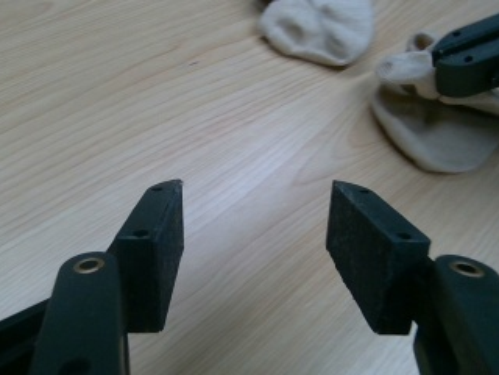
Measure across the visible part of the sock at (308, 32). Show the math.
Physical size ≈ 7.4 cm
Opposite edges: (261, 32), (371, 32)
Size in pixels = 371 - 261 = 110 px
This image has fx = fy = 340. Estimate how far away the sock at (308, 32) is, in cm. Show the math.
Depth = focal length * physical size / size in pixels = 340 * 7.4 / 110 = 22.9 cm
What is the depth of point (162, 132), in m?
0.187
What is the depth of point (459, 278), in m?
0.062
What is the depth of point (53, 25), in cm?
23.3
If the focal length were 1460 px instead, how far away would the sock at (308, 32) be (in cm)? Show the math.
Depth = focal length * physical size / size in pixels = 1460 * 7.4 / 110 = 98.2 cm
